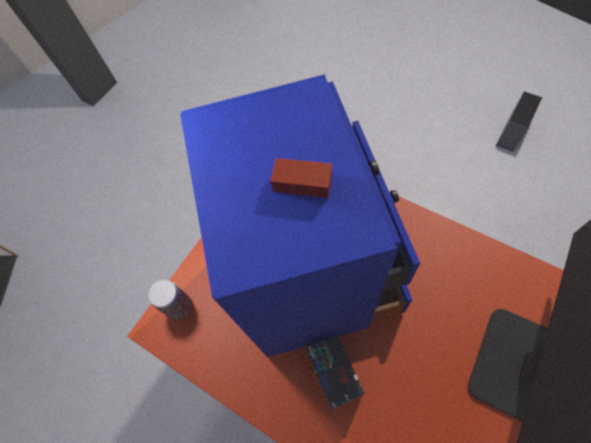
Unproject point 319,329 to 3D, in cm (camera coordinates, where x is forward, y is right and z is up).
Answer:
(87.6, 5.2, -23.0)

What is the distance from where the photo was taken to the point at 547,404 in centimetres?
70.8

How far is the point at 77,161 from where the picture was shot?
2.47 m

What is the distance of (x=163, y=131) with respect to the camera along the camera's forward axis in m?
2.52

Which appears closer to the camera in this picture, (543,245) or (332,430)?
(332,430)

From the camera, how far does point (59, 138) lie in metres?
2.56

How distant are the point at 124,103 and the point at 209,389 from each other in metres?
2.22

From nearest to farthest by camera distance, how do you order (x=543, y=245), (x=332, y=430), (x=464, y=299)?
(x=332, y=430) < (x=464, y=299) < (x=543, y=245)

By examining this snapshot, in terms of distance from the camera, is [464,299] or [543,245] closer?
[464,299]

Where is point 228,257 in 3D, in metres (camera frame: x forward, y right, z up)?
(0.574, -0.093, -0.049)

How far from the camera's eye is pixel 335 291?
25.98 inches

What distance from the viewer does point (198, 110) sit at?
70.1 centimetres

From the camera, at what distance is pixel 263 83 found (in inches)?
103.44

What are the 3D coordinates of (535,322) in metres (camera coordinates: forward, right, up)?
(0.965, 0.559, -0.236)

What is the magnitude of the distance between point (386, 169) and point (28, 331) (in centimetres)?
199.5

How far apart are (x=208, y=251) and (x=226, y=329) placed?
0.50m

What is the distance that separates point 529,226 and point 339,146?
1783 millimetres

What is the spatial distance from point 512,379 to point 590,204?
1.59 metres

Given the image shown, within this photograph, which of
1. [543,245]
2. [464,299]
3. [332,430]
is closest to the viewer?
[332,430]

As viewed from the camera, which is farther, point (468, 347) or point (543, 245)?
point (543, 245)

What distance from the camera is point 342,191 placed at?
23.87 inches

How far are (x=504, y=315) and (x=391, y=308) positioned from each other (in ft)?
0.93

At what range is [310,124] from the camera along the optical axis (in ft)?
2.19
